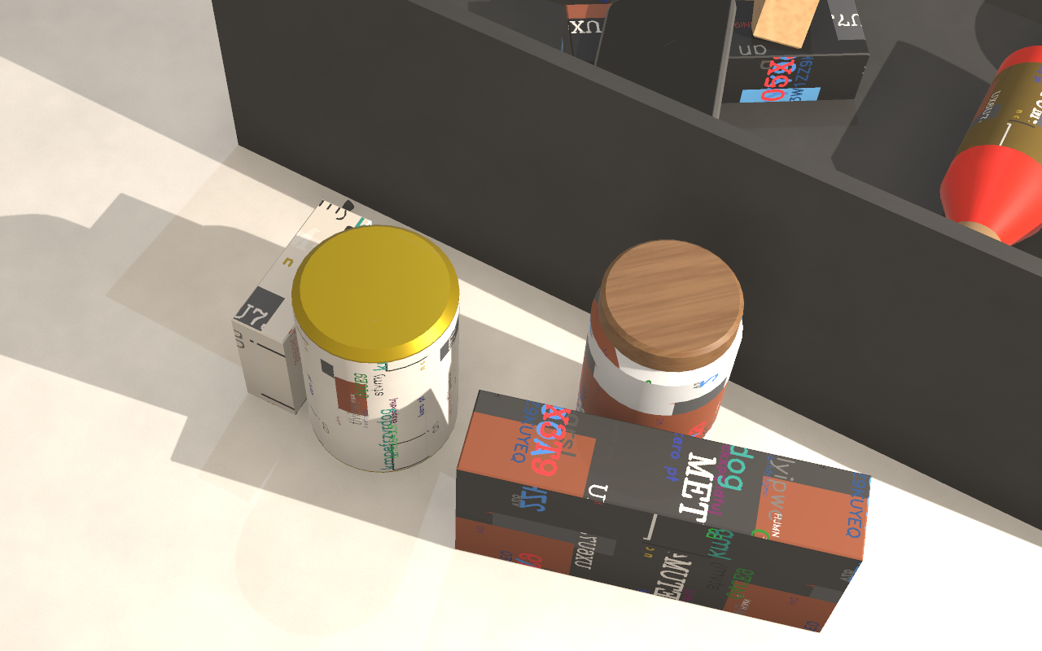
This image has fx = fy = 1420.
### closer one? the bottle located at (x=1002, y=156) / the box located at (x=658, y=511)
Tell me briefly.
Going with the box.

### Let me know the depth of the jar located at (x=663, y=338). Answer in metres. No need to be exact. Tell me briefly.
Roughly 0.59 m.

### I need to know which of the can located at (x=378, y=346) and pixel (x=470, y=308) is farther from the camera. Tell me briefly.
Pixel (x=470, y=308) is farther.

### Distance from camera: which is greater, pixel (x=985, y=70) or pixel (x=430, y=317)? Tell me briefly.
I'd go with pixel (x=985, y=70).

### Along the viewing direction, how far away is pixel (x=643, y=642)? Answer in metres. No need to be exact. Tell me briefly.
It's roughly 0.65 m from the lens.

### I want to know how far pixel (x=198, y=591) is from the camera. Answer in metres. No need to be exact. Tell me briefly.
That's 0.66 m.

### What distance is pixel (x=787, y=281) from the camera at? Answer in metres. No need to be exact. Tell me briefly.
Roughly 0.65 m from the viewpoint.

